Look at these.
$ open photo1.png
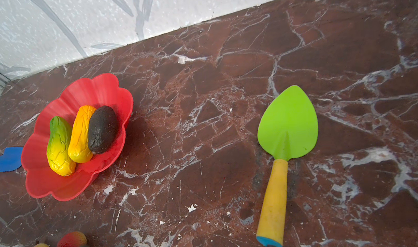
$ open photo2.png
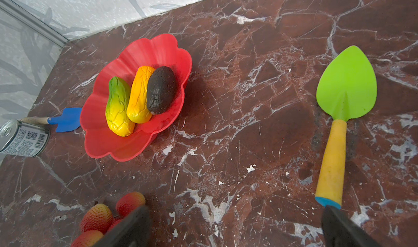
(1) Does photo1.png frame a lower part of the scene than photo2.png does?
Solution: No.
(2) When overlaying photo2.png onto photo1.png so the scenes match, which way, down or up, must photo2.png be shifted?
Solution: Down.
